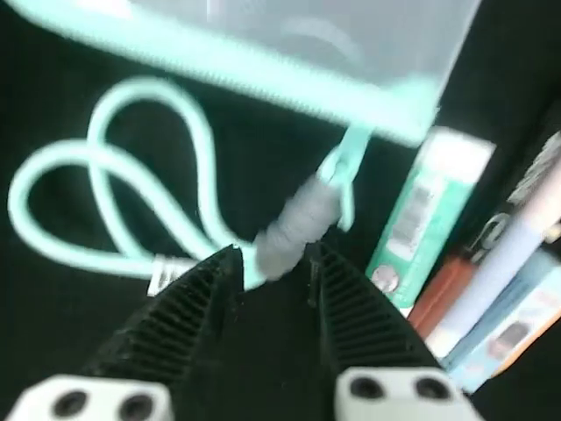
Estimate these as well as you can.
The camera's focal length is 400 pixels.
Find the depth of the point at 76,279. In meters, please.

0.151 meters

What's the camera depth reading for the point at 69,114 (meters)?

0.131 meters

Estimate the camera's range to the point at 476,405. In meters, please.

0.179 meters

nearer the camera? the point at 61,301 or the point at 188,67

the point at 188,67

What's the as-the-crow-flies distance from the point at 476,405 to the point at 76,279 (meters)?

0.179 meters

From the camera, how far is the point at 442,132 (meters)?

0.125 meters

